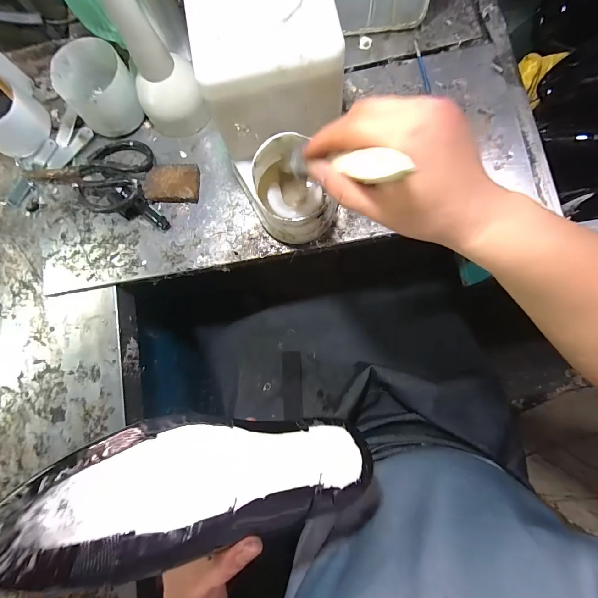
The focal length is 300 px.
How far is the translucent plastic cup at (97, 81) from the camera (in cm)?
39.8
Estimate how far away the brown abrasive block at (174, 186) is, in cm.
40.7
